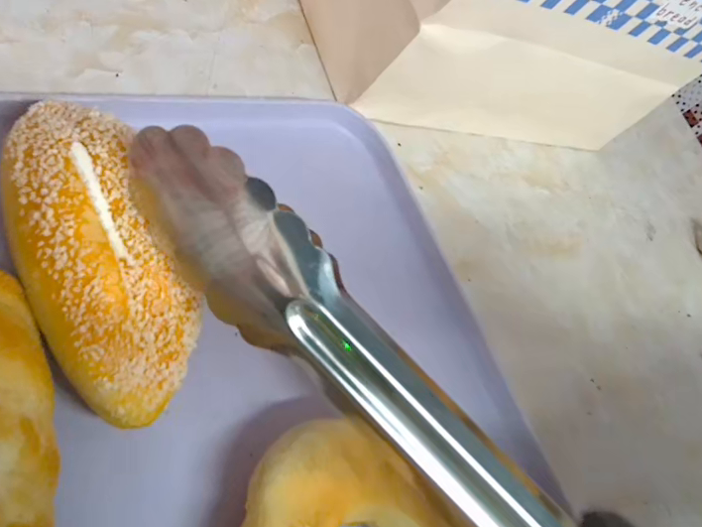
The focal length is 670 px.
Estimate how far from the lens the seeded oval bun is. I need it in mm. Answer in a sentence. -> From the look of it, the seeded oval bun is 195 mm from the camera.
